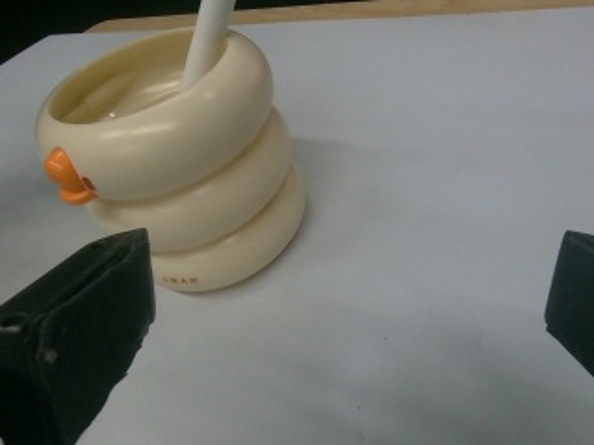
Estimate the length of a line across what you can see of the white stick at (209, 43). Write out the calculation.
True span ≈ 1.3 cm
Opposite edges: (191, 39), (222, 47)
Span in the image = √((222 - 191)² + (47 - 39)²) = 32 px
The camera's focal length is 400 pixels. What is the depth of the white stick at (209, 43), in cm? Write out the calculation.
Depth = focal length × true span / span in the image = 400 × 1.3 / 32 = 16.2 cm
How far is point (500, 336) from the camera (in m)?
0.16
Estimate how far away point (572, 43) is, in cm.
28.9
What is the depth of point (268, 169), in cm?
17.5
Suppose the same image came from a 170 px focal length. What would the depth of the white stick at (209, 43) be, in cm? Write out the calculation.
Depth = focal length × true span / span in the image = 170 × 1.3 / 32 = 6.9 cm
